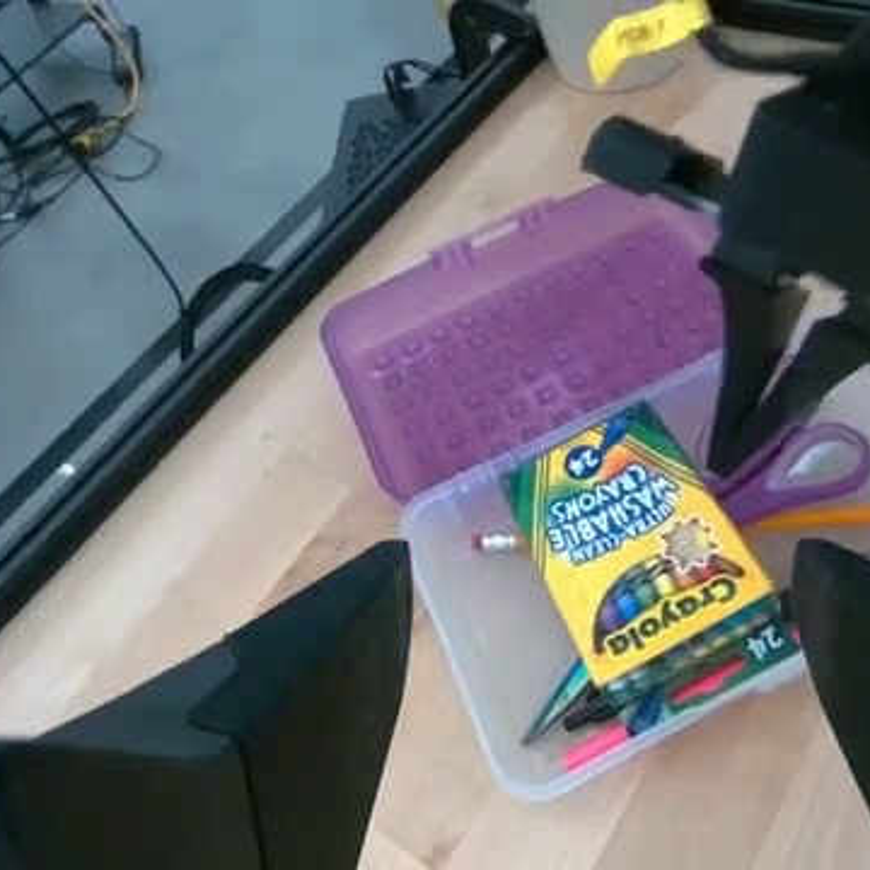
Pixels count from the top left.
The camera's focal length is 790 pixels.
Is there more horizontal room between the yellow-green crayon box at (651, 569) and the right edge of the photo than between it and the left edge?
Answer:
no
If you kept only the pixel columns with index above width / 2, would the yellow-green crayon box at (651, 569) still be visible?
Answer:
yes
